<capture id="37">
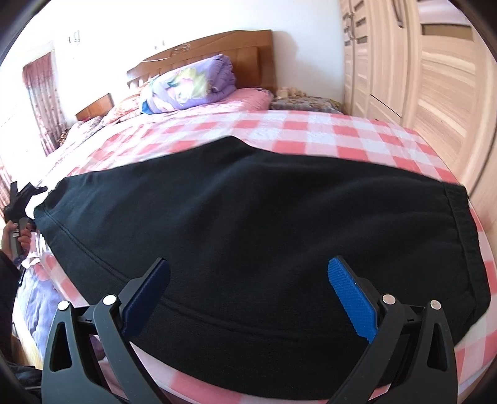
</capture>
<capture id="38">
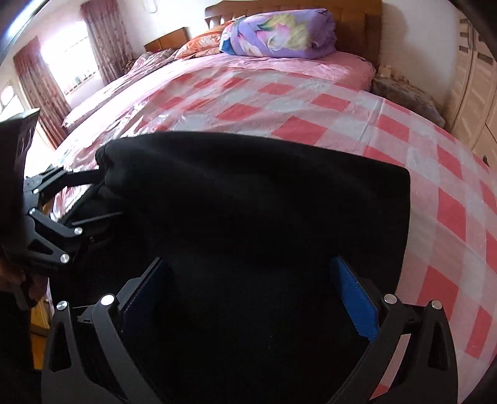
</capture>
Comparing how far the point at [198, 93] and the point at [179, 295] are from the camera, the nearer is the point at [179, 295].
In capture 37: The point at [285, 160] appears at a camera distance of 233 mm.
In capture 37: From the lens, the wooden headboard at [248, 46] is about 1195 mm away.
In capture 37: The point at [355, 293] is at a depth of 71 mm.
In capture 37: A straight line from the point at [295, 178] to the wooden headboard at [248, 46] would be 1628 mm long.
